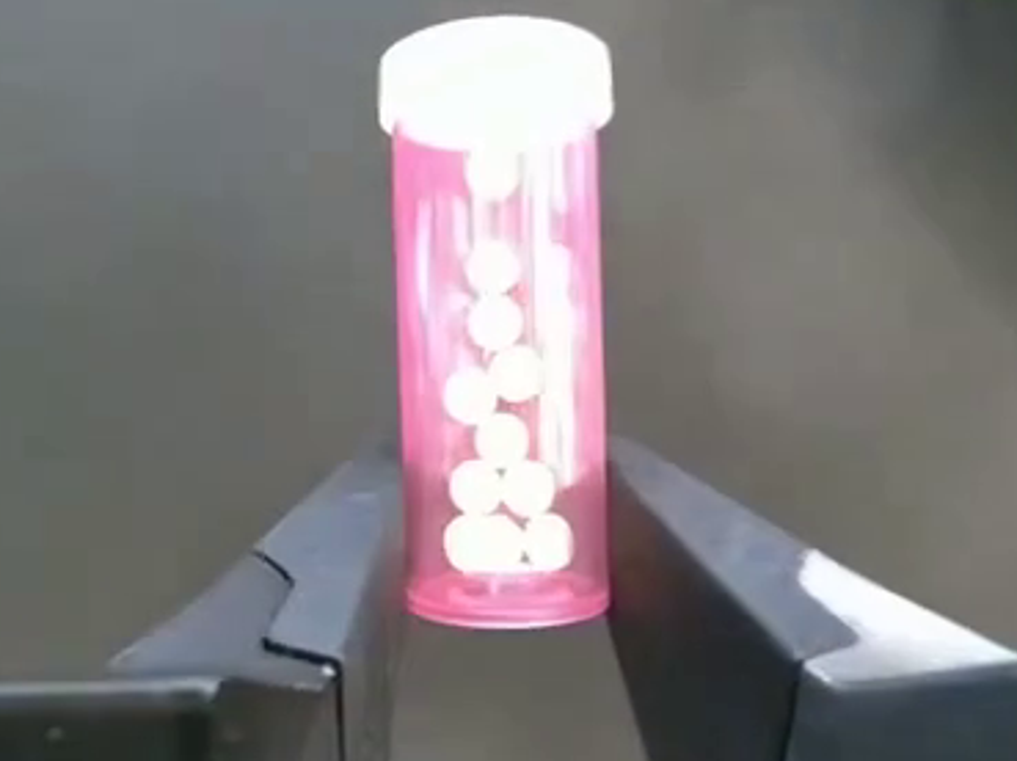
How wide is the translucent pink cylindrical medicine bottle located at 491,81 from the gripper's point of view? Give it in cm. 2.3 cm
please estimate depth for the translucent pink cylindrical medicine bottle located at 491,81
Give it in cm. 9.9 cm
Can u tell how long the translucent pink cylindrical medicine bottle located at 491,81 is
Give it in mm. 66 mm
